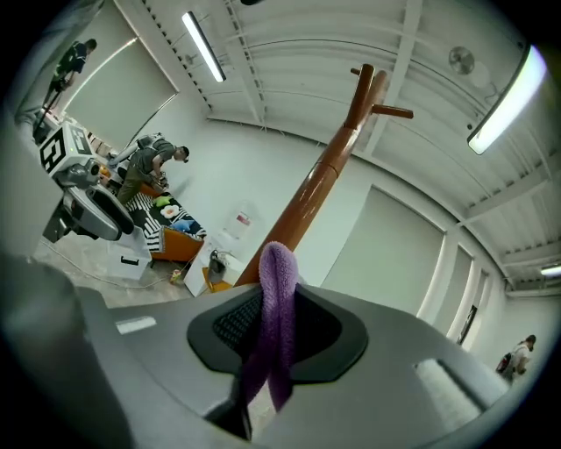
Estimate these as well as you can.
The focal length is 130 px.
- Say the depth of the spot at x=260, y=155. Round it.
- 2.0 metres.
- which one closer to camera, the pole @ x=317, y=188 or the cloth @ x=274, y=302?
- The cloth.
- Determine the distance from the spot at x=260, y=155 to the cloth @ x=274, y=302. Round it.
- 2.2 metres.
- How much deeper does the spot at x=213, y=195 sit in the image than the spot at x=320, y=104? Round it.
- 0.6 metres.
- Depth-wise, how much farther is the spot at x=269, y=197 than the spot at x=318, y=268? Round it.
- 0.4 metres.
